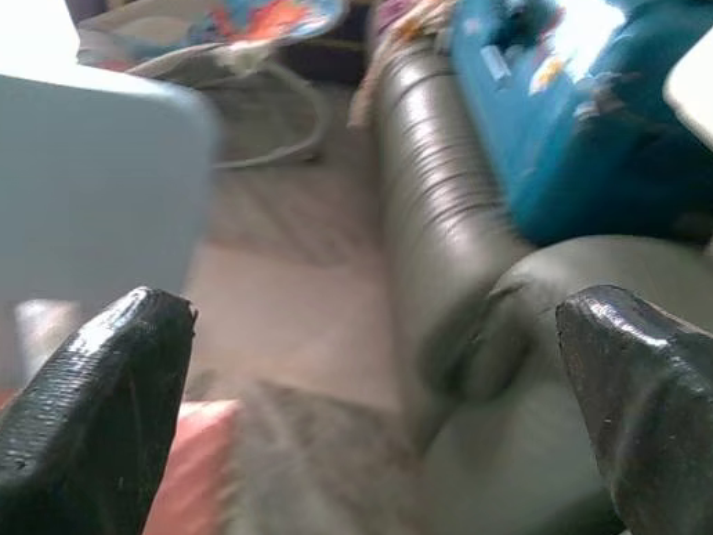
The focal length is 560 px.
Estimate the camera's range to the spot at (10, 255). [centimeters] About 45.1 cm.
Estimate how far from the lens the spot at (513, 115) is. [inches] 28.3 in or so.
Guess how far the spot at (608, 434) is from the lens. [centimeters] Maybe 8.7 cm.
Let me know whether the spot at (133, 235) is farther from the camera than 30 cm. Yes.
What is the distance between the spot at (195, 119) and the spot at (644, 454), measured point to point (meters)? They're about 0.401 m apart.
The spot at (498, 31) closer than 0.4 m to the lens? No.
